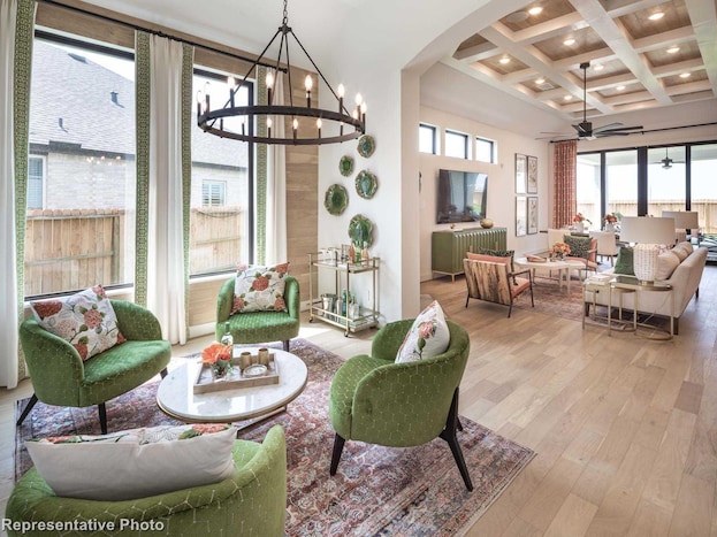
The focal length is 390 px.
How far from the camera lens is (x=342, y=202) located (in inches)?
196

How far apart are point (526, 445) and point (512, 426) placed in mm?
221

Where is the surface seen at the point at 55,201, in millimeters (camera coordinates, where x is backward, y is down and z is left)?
(-3473, -595, 2700)

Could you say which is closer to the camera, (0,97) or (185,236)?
(0,97)

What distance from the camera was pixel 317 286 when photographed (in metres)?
5.46

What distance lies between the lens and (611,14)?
14.7 ft

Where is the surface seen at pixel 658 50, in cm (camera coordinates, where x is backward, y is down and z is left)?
(-598, -337, -463)

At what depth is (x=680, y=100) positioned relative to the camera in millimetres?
8497

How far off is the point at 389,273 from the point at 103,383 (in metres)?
2.94

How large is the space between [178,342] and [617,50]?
701cm

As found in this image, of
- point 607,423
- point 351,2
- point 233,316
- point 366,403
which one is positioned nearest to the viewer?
point 366,403

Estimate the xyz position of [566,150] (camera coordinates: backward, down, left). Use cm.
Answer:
(-1070, -326, -574)

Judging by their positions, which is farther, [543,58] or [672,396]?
[543,58]

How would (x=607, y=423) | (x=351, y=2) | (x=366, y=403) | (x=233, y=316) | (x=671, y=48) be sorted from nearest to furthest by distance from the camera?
(x=366, y=403), (x=607, y=423), (x=233, y=316), (x=351, y=2), (x=671, y=48)

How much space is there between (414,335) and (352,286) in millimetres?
2898

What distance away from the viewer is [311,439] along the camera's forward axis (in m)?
2.45

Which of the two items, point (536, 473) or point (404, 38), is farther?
point (404, 38)

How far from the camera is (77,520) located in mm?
941

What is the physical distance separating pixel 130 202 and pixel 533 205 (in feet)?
32.6

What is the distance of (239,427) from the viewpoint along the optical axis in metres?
2.50

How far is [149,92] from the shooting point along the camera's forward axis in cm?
375

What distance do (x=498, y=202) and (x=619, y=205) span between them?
3.69 metres

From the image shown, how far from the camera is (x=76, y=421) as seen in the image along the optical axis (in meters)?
2.67
